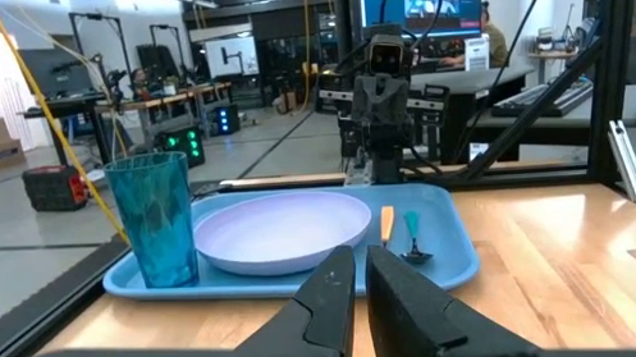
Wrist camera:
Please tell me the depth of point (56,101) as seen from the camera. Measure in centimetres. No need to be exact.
403
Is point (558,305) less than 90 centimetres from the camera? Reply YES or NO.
YES
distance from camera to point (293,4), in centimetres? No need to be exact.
574
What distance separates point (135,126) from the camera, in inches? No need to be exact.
199
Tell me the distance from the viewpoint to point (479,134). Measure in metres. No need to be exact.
1.02
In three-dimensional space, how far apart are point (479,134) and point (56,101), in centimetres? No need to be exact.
423
